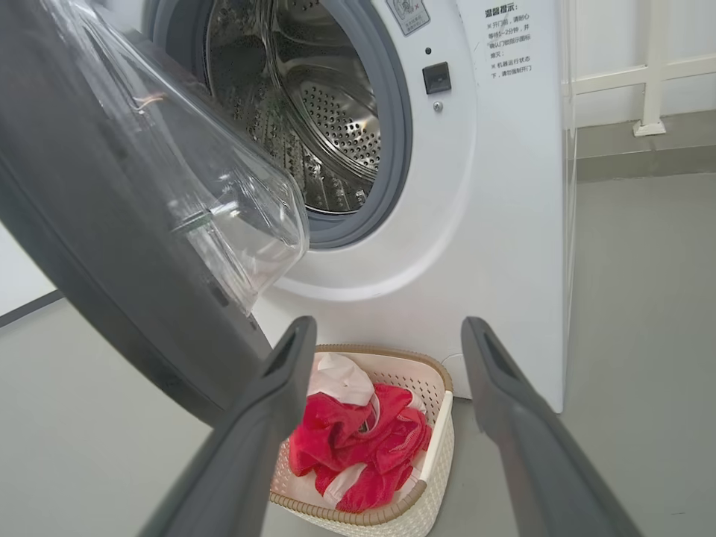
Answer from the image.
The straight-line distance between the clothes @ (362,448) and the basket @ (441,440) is 131 mm.
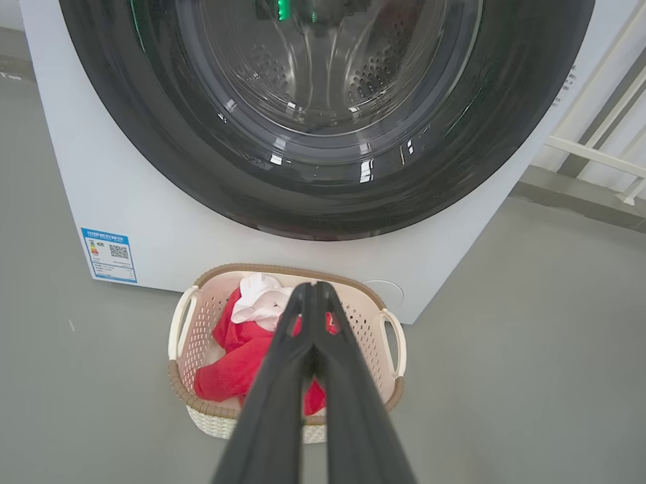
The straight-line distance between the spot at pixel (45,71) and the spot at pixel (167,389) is 414 mm.
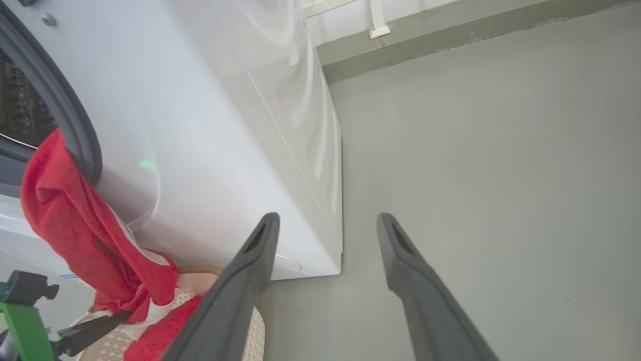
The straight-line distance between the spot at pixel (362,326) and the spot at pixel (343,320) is 33 mm.
